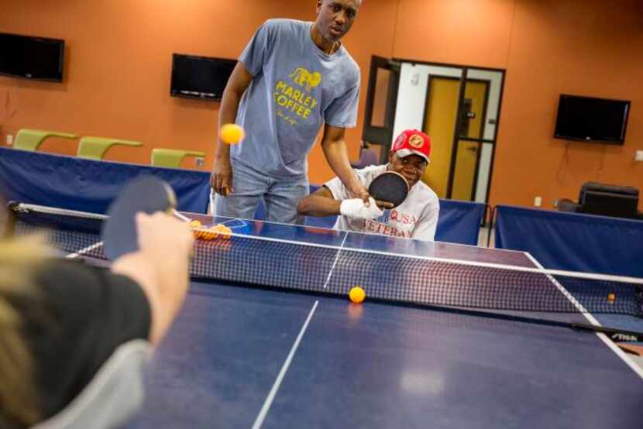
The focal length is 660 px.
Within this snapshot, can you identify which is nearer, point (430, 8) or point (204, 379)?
point (204, 379)

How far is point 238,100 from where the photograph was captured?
3320 mm

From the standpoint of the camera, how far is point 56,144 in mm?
10719

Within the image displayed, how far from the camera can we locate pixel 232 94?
3.30 m

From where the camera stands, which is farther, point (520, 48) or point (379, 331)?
point (520, 48)

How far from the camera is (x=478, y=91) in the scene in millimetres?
11672

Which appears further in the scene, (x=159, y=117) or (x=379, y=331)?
(x=159, y=117)

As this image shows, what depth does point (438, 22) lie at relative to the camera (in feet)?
34.4

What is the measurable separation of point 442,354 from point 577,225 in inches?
145

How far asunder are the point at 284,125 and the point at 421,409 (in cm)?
210

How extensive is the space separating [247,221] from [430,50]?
25.9 feet

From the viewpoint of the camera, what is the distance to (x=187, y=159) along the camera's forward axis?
10461mm

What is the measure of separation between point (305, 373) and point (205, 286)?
2.77ft

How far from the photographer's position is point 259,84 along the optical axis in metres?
3.36

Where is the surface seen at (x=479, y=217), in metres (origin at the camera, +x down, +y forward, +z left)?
(0.03, 5.15, -1.24)

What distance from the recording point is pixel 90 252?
2.66 m

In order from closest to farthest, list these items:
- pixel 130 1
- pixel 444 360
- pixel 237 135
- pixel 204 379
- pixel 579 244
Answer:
pixel 204 379, pixel 444 360, pixel 237 135, pixel 579 244, pixel 130 1

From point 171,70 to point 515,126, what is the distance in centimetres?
558

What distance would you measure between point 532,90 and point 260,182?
825 cm

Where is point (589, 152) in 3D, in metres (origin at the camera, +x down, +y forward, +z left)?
(-0.99, 10.45, -4.26)

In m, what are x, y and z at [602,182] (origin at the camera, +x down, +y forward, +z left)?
(-0.51, 10.43, -4.46)

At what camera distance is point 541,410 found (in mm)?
1550

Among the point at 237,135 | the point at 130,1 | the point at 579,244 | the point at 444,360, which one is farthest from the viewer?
the point at 130,1
